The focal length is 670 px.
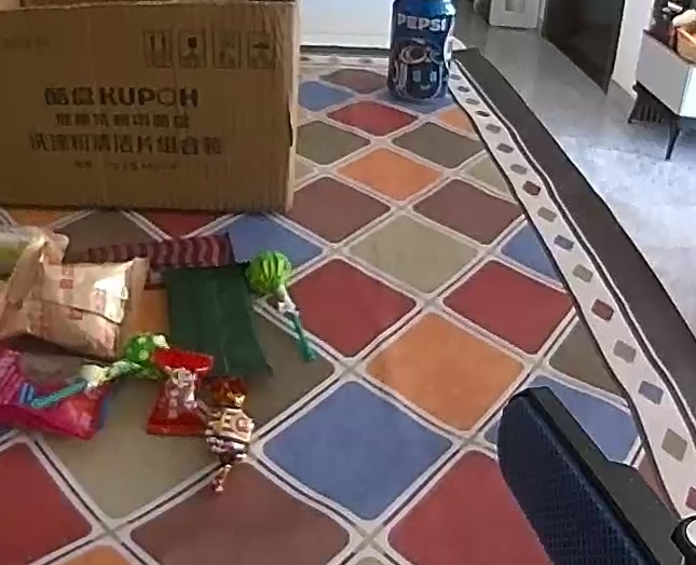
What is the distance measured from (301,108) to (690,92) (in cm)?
205.7

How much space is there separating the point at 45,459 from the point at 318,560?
131 millimetres

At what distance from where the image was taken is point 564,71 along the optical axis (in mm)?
3031

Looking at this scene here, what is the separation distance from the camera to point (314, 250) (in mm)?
429

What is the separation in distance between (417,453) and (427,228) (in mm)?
199

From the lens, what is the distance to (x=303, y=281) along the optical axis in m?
0.40

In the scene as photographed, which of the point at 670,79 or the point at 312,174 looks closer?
the point at 312,174

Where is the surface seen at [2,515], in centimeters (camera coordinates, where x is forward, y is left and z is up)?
(24.6, 14.2, -10.6)

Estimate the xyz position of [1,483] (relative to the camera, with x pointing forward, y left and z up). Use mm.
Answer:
(260, 149, -95)

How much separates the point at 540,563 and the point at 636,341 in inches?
6.88

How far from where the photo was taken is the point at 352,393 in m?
0.33

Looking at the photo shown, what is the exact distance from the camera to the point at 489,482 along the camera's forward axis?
0.29 metres

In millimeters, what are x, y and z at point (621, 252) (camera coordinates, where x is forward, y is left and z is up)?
(450, -197, 16)

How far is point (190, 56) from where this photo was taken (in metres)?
0.38

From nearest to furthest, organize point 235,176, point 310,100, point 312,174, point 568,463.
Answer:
point 568,463
point 235,176
point 312,174
point 310,100

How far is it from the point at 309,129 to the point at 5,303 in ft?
1.06

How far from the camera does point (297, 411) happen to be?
12.60 inches

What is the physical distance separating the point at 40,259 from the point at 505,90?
532mm

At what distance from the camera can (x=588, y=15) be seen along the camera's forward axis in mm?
3121

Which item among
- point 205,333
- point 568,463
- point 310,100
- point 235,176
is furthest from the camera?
point 310,100

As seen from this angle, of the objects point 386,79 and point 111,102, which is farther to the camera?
point 386,79

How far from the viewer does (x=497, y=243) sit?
0.45 metres

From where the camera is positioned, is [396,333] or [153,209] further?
[153,209]
